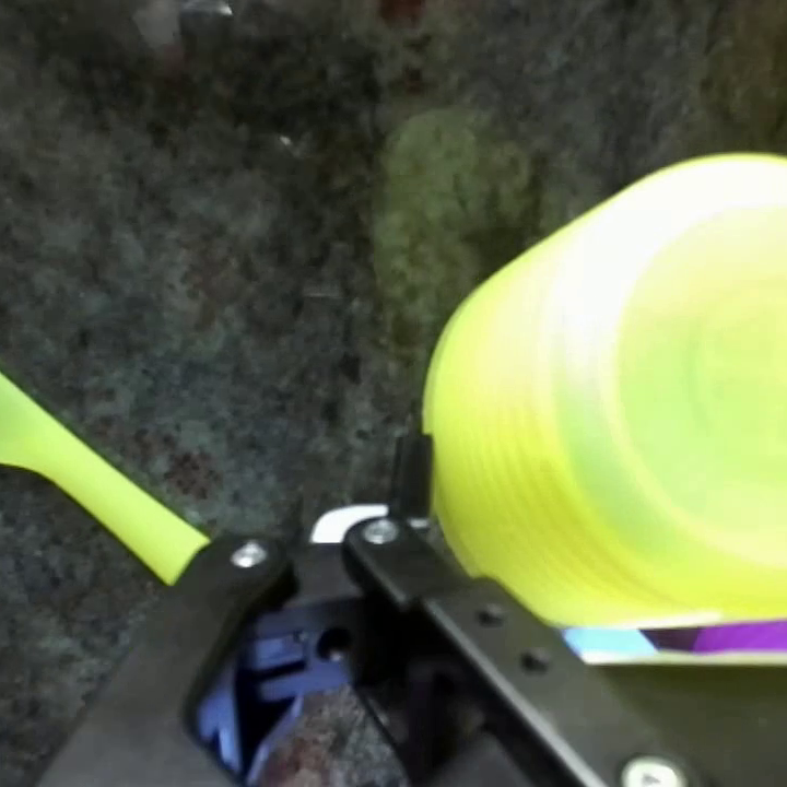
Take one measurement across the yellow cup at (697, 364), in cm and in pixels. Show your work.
Real span ~ 6.6 cm
Edges: (681, 165), (719, 620)
Span in the image = sqrt((719 - 681)**2 + (620 - 165)**2) = 457 px
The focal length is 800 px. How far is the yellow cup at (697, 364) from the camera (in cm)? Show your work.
Distance from the camera = focal length * real span / span in the image = 800 * 6.6 / 457 = 11.6 cm
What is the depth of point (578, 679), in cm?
8.3
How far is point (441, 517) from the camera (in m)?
0.155
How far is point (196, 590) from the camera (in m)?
0.106
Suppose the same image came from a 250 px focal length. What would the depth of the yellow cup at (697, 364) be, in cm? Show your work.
Distance from the camera = focal length * real span / span in the image = 250 * 6.6 / 457 = 3.6 cm
